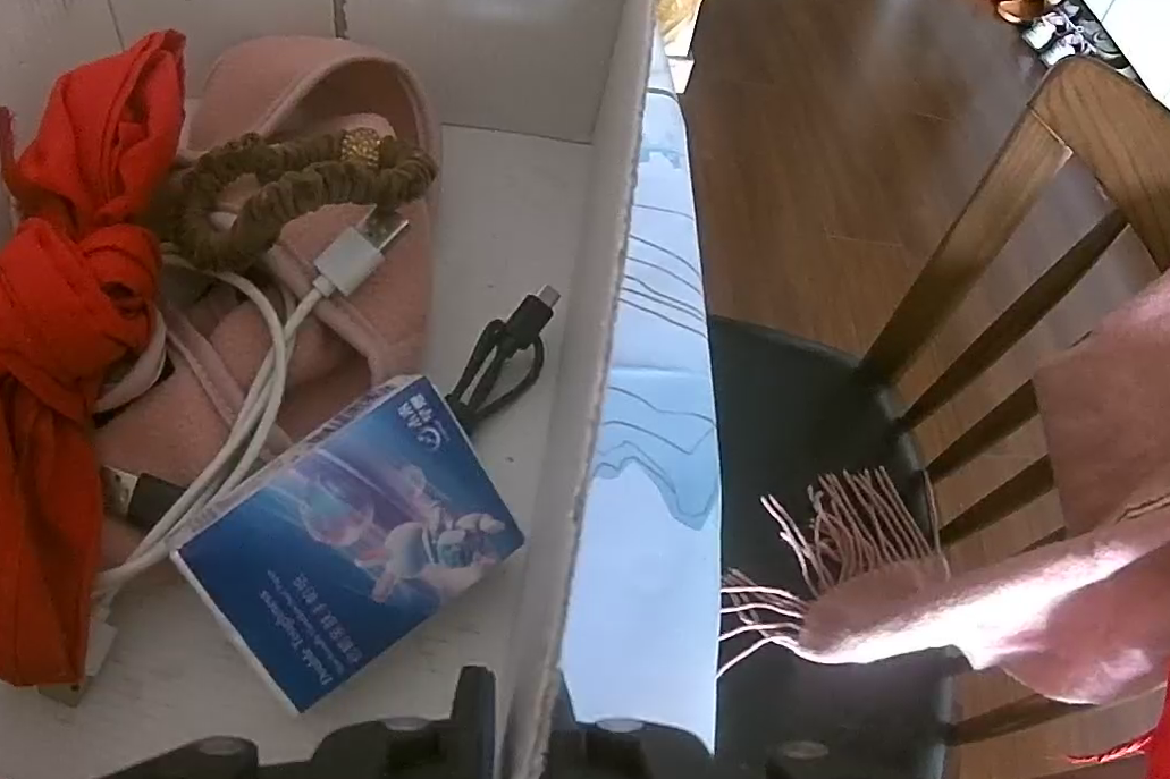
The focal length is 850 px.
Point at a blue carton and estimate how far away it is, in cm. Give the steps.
Position in the image: (376, 519)
Endpoints: (229, 631), (472, 448)
Span in pixels = sqrt((472 - 229)^2 + (631 - 448)^2) = 304 px
Physical span: about 7.3 cm
Distance = focal length * physical span / span in pixels = 850 * 7.3 / 304 = 20.4 cm
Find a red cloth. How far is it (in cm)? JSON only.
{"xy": [67, 295], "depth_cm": 18.9}
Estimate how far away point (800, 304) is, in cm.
121.4
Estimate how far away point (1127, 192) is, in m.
0.39
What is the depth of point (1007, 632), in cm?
44.7
